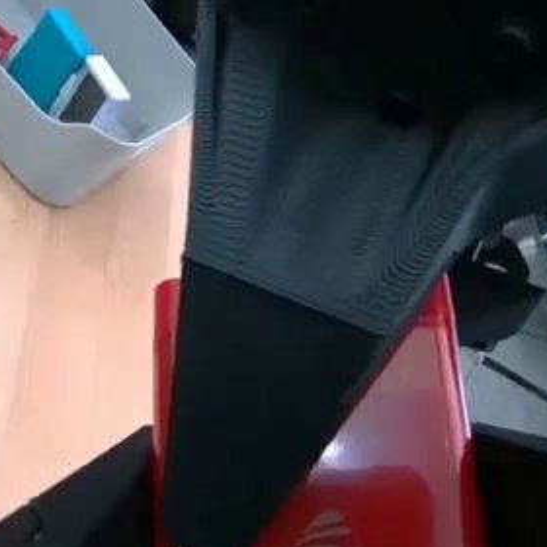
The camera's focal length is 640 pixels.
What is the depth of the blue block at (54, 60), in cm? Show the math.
True size: about 3.6 cm
Edge pixels: (27, 38), (70, 73)
Size in the image = sqrt((70 - 27)^2 + (73 - 38)^2) = 55 px
Depth = focal length * true size / size in the image = 640 * 3.6 / 55 = 41.9 cm
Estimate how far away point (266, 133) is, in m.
0.076
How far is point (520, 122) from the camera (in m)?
0.068
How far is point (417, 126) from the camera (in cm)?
7.2
